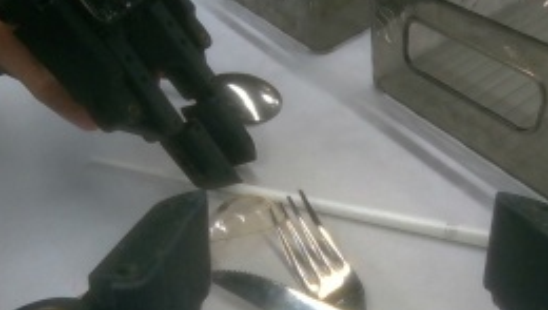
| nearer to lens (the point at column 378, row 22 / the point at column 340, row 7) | The point at column 378, row 22. |
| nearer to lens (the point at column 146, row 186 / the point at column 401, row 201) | The point at column 401, row 201. |
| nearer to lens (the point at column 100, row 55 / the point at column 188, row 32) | The point at column 100, row 55. |
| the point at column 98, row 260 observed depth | 0.235m. |
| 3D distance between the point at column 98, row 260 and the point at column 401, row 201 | 0.157m. |
